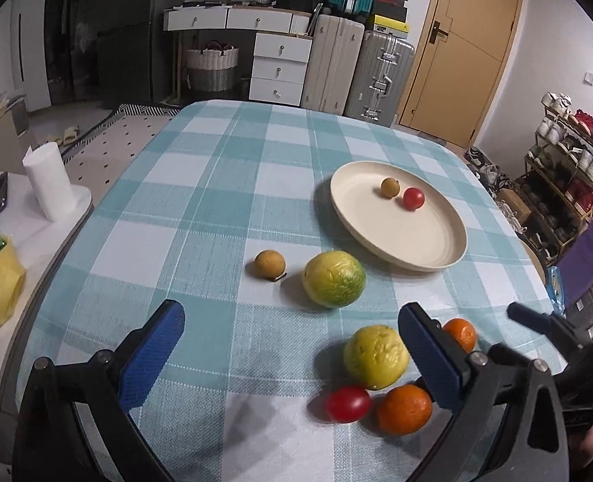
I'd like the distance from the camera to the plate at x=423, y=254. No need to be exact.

34cm

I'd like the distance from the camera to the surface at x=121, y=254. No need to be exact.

25cm

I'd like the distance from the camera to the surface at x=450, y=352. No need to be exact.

7cm

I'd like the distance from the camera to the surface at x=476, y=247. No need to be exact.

38cm

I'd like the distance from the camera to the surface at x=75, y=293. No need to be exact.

20cm

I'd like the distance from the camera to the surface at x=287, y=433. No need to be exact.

17cm

